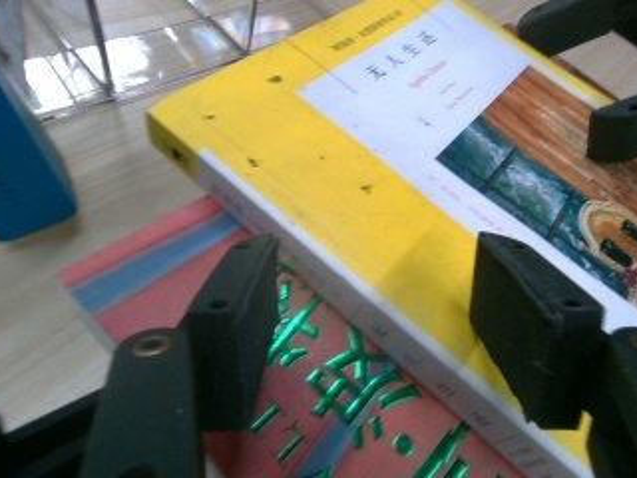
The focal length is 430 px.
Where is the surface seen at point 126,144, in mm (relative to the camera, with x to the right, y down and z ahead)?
(-88, -43, 201)

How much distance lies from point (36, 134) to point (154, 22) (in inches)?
5.62

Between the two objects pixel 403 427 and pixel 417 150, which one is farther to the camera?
pixel 417 150

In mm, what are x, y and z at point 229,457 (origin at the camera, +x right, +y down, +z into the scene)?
(-18, 43, 86)

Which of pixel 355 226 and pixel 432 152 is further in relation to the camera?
pixel 432 152

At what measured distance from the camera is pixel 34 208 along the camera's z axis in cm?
15.5

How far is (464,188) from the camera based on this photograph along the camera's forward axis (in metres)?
0.12

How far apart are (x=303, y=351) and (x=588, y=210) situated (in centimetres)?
10.5

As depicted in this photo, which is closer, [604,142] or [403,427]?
[403,427]

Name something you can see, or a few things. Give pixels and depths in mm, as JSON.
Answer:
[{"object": "cover", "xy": [530, 132], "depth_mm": 152}]

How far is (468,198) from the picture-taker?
119 millimetres

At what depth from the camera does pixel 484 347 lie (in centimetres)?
8.8

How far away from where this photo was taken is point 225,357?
69mm

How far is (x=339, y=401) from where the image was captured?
105mm

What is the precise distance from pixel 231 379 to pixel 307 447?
0.133 ft

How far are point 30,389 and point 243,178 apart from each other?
105 millimetres

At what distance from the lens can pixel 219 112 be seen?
0.11 metres

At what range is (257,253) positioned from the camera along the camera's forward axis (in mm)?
86
